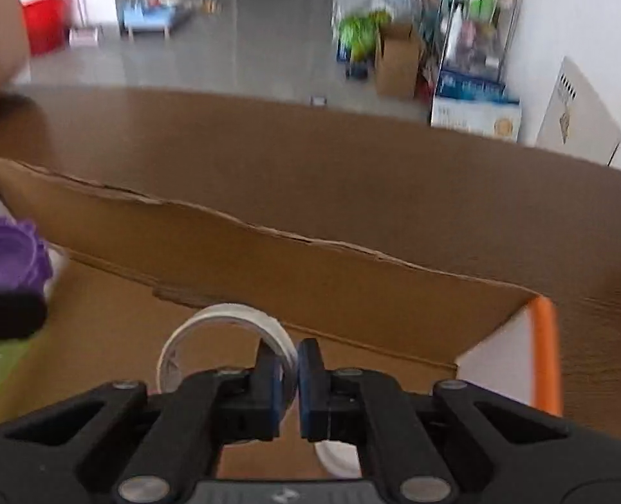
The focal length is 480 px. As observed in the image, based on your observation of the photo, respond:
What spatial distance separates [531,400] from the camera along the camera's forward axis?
0.522 ft

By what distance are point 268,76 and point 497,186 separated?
79.87 inches

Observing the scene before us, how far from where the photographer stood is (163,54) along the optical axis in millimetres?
2308

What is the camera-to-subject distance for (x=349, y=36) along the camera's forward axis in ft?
7.172

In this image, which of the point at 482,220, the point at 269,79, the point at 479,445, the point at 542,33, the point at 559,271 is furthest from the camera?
the point at 269,79

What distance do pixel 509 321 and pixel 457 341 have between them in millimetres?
32

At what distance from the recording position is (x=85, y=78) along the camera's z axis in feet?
6.878

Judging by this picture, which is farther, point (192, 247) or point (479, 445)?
point (192, 247)

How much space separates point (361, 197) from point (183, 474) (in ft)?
0.955

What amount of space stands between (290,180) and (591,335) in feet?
0.769

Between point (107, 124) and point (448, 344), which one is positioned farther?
point (107, 124)

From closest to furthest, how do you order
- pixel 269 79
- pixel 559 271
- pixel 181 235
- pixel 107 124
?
pixel 181 235 < pixel 559 271 < pixel 107 124 < pixel 269 79

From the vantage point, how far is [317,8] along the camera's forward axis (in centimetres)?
299.1

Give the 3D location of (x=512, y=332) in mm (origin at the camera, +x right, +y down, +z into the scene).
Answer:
(88, 35, 193)

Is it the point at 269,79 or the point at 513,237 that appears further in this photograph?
the point at 269,79

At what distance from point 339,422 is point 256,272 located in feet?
0.465

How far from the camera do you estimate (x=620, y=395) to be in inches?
9.15

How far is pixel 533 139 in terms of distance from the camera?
135.7 cm

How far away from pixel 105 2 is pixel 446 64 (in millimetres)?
1911

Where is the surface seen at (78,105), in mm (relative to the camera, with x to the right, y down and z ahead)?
(-225, -142, 412)

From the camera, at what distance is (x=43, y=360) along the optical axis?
224mm

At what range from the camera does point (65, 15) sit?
2.316m

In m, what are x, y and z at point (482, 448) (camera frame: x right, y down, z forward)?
(0.027, 0.030, 0.066)
